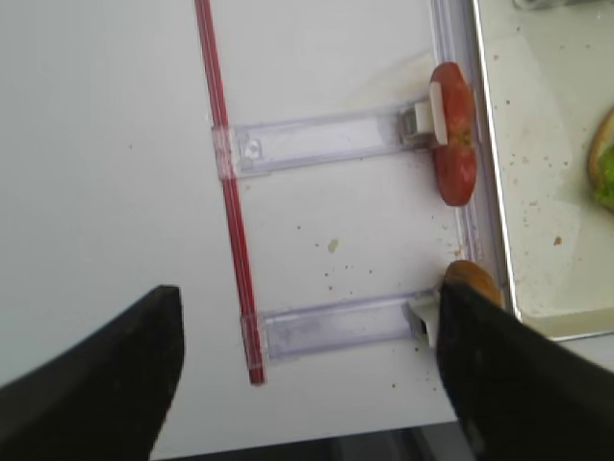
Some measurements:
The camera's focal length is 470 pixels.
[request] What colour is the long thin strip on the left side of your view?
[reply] The long thin strip is red.
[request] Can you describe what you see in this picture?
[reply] I see a white surface with a long thin strip, two clear crosspieces with pale blocks at their right ends, some reddish-orange pieces beside the blocks, and part of a shallow tray at the right, with dark blurry gripper fingers at the bottom.
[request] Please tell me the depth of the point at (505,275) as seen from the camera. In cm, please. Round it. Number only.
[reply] 35
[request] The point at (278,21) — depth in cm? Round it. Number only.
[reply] 33
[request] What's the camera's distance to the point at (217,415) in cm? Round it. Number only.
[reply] 36
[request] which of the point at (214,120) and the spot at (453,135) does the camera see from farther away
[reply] point at (214,120)
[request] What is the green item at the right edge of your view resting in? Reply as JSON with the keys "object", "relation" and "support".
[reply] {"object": "green item", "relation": "in", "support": "shallow tray"}
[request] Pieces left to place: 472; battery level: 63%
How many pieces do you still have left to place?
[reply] I have 472 pieces left to place.
